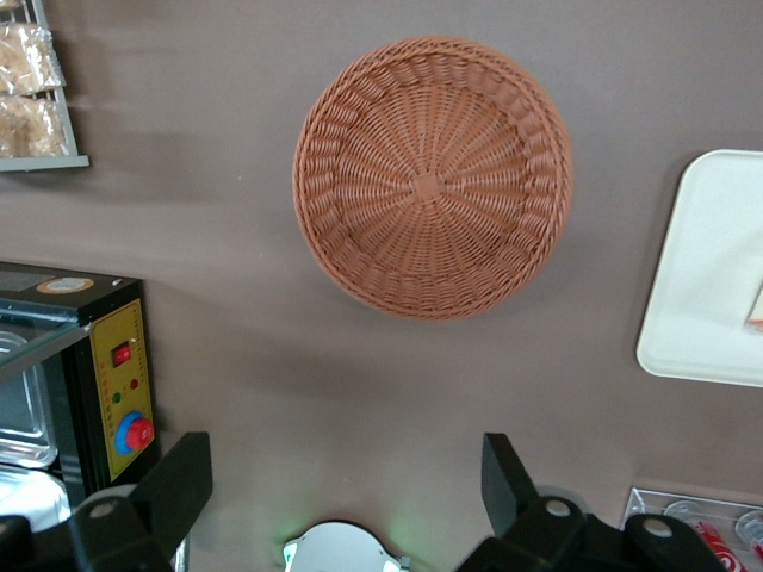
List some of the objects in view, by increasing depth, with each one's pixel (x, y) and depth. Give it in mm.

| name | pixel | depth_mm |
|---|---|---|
| round wicker basket | [433, 175] | 519 |
| white plastic tray | [708, 281] | 525 |
| plastic-wrapped bread | [39, 130] | 537 |
| black toaster oven | [76, 397] | 553 |
| clear plastic container | [709, 517] | 615 |

